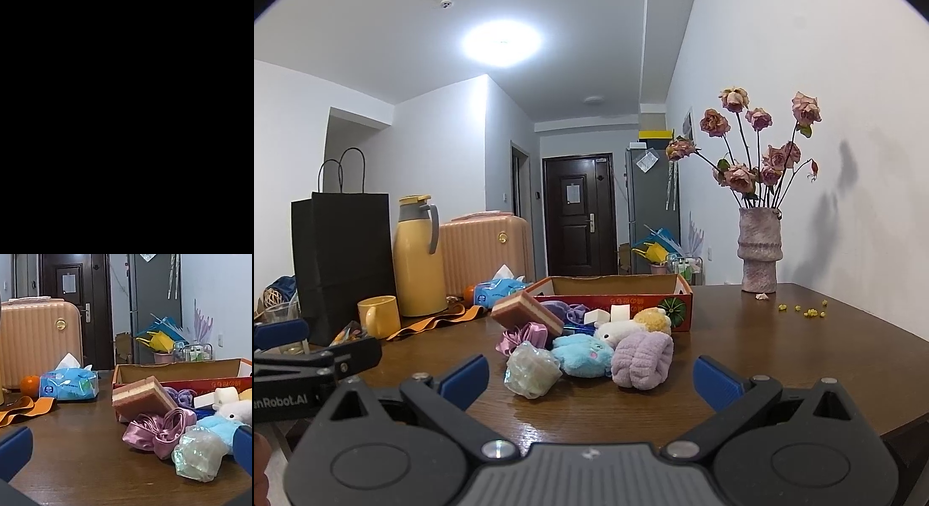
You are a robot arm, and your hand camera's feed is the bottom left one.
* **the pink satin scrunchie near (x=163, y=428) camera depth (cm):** 41.7
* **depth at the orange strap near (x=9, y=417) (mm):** 568
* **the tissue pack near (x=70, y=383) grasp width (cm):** 8.0
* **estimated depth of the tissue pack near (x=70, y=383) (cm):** 71.1
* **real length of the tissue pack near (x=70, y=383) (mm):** 134
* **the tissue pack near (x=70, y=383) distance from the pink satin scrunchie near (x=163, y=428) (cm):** 34.8
